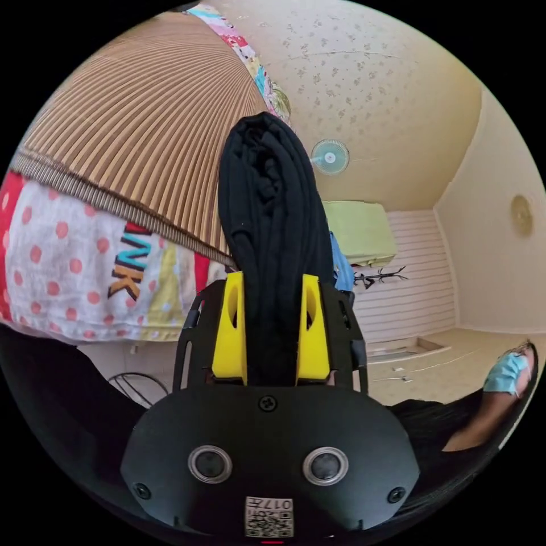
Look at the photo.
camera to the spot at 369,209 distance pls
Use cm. About 232.4 centimetres
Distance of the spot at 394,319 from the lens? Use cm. About 238.4 centimetres
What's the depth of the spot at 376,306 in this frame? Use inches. About 98.0 inches
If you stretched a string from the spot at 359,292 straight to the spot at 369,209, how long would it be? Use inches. About 57.3 inches
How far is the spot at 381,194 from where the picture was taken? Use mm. About 2128 millimetres
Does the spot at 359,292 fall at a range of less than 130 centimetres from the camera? No
